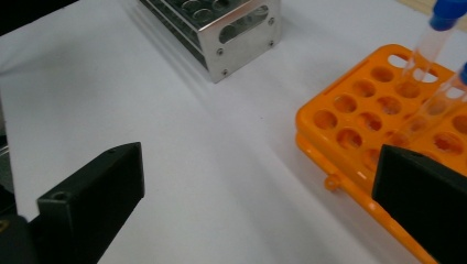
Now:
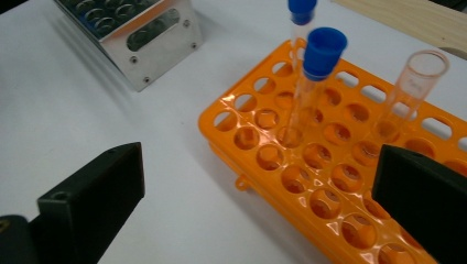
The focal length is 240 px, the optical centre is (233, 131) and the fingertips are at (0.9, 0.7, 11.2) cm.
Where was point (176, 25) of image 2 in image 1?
[262, 22]
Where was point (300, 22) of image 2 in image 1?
[439, 27]
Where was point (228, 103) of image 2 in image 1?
[327, 103]
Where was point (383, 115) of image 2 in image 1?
out of view
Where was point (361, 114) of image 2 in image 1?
out of view
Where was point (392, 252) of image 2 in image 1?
out of view
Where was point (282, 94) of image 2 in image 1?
[383, 99]
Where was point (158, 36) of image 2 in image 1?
[245, 31]
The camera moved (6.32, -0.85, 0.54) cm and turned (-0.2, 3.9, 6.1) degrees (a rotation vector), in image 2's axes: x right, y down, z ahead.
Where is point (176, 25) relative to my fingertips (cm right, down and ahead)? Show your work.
Match in image 1: (262, 22)
Lens distortion: small
Without the rotation = (262, 22) rotated by (0.2, -3.9, -6.1) degrees = (234, 20)
Disparity in x = 234 - 176 = 58 px
Pixels from centre = 234 - 233 = 1 px
Depth = (focal length × move right - pixels from centre × move ahead) / disparity = (240 × 6.32 - 1 × 0.54) / 58 = (1516.8 - 0.54) / 58 = 1516.26 / 58 = 26.1 cm
Right of the camera = (x - centre x) × depth / focal length = (176 - 233) × 26.1 / 240 = -6.2 cm
Down from the camera = (y - centre y) × depth / focal length = (25 - 131) × 26.1 / 240 = -11.5 cm
Offset = (right, down, depth) - fingertips = (-6.2, -11.5, 26.1) - (0.9, 0.7, 11.2) = (-7.1, -12.2, 14.9) cm
Would the fingertips close on that exact spot? no
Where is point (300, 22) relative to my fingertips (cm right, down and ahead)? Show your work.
Match in image 1: (439, 27)
Lens distortion: small
Without the rotation = (439, 27) rotated by (0.2, -3.9, -6.1) degrees = (401, 12)
Disparity in x = 401 - 300 = 101 px
Pixels from centre = 401 - 233 = 168 px
Depth = (focal length × move right - pixels from centre × move ahead) / disparity = (240 × 6.32 - 168 × 0.54) / 101 = (1516.8 - 90.72) / 101 = 1426.08 / 101 = 14.1 cm
Right of the camera = (x - centre x) × depth / focal length = (300 - 233) × 14.1 / 240 = 3.9 cm
Down from the camera = (y - centre y) × depth / focal length = (22 - 131) × 14.1 / 240 = -6.4 cm
Offset = (right, down, depth) - fingertips = (3.9, -6.4, 14.1) - (0.9, 0.7, 11.2) = (3.0, -7.1, 2.9) cm
Would the fingertips close on that exact spot? no
